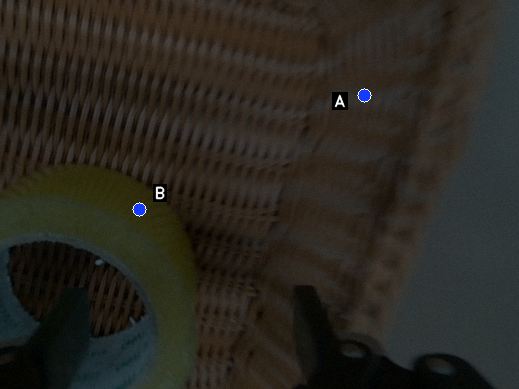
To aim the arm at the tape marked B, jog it 0.9 in left and 1.2 in up.
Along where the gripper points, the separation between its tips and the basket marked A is 0.7 in.
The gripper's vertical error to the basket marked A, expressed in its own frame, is 3.0 in up.
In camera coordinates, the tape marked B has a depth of 7.1 in.
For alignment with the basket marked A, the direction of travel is right.
